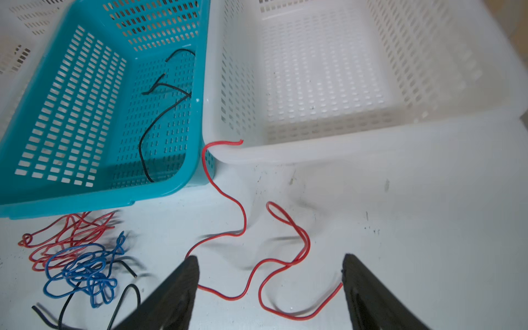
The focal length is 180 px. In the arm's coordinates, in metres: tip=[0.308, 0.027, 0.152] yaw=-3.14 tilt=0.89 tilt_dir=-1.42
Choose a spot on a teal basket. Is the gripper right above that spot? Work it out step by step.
Teal basket: at (72, 167)
Going straight down, the gripper lands at: (290, 256)
Offset right in the image ≈ -0.321 m
Offset up in the image ≈ 0.108 m
Image right, in the arm's axes = (cos(yaw), sin(yaw)) = (cos(-3.14), sin(-3.14)) = (-1.000, -0.002)
Image up, in the arm's axes = (-sin(yaw), cos(yaw)) = (0.002, -1.000)
Move = offset right · image right + offset up · image up = -0.321 · (-1.000, -0.002) + 0.108 · (0.002, -1.000) = (0.321, -0.107) m
New position = tip + move = (0.308, 0.027) + (0.321, -0.107) = (0.629, -0.080) m
Distance to move = √(0.321² + (-0.107)²) = 0.338 m
Lined up (within 0.02 m)? 0.338 ≥ 0.02, so no
